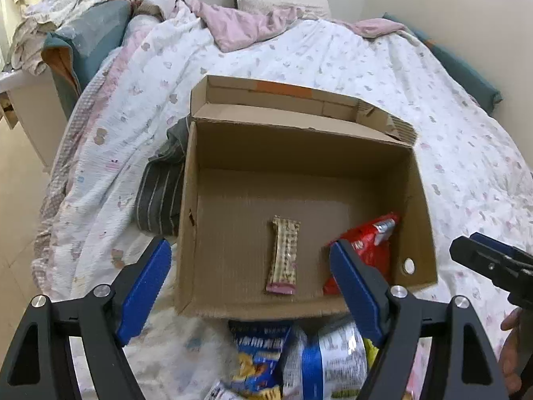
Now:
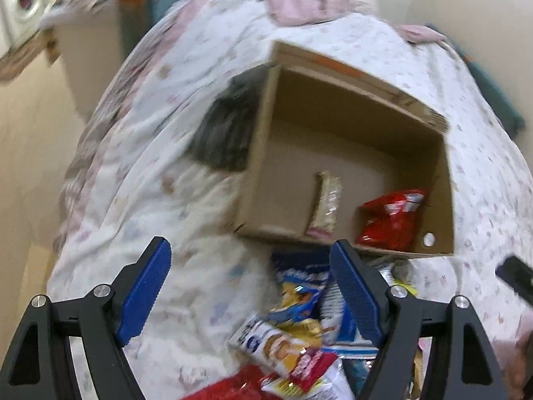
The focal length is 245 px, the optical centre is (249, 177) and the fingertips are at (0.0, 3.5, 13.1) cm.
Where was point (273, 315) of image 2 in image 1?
[234, 384]
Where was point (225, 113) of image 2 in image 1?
[159, 176]
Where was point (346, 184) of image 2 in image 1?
[305, 226]
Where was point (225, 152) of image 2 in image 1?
[167, 218]
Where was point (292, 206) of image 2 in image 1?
[245, 264]
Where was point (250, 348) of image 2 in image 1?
out of view
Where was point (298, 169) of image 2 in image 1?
[248, 222]
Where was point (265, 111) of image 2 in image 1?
[188, 173]
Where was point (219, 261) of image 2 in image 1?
[174, 335]
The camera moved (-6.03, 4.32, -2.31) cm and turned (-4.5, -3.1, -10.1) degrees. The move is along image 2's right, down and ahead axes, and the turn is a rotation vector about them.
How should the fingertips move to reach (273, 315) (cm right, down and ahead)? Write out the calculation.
Same point in image 1: (234, 384)
Lens distortion: too large to triangulate
Estimated depth: about 20.6 cm
Right of the camera: about 2.3 cm
Down from the camera: about 13.2 cm
From the fingertips = (right, down, depth) - fingertips = (2.3, 13.2, 20.6) - (0.0, 3.5, 13.1) = (2.3, 9.7, 7.5) cm
Is that point where the fingertips would close? no
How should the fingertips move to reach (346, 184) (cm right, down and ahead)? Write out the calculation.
Same point in image 1: (305, 226)
Lens distortion: too large to triangulate
Estimated depth: about 33.5 cm
Right of the camera: about 14.0 cm
Down from the camera: about 1.1 cm
From the fingertips = (right, down, depth) - fingertips = (14.0, 1.1, 33.5) - (0.0, 3.5, 13.1) = (14.0, -2.4, 20.4) cm
Is that point where the fingertips would close? no
